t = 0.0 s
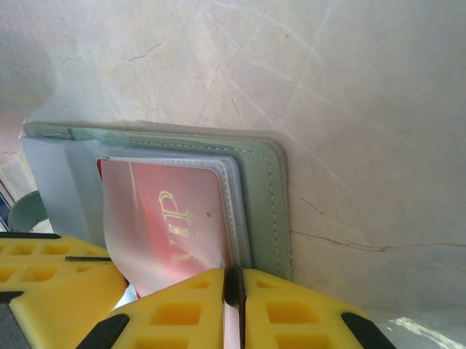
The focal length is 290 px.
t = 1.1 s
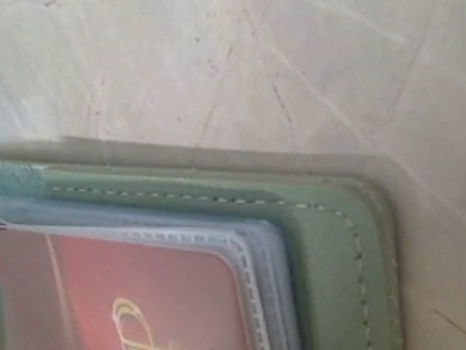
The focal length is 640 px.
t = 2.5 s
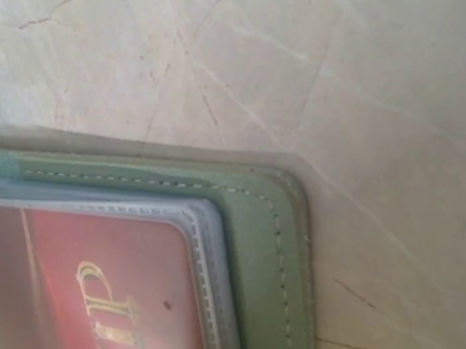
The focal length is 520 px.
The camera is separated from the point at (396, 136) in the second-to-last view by 6.8 centimeters.
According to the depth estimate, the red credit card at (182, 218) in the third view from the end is 9.0 centimeters from the camera.
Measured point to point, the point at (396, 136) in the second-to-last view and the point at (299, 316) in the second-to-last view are 2.6 centimeters apart.
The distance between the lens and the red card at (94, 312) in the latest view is 9.2 centimeters.
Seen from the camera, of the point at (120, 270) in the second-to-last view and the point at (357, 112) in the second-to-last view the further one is the point at (120, 270) in the second-to-last view.
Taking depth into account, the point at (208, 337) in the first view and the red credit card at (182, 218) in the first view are 4.1 centimeters apart.
